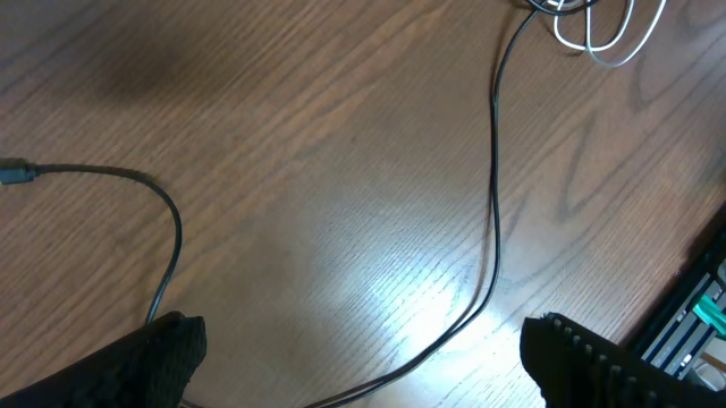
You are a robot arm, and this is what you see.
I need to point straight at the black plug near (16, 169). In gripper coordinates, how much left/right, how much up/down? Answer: left 10.5 inches / down 1.1 inches
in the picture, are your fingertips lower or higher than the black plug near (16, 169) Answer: lower
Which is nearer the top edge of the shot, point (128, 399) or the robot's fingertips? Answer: the robot's fingertips
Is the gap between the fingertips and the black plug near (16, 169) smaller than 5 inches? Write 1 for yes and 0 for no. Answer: 0
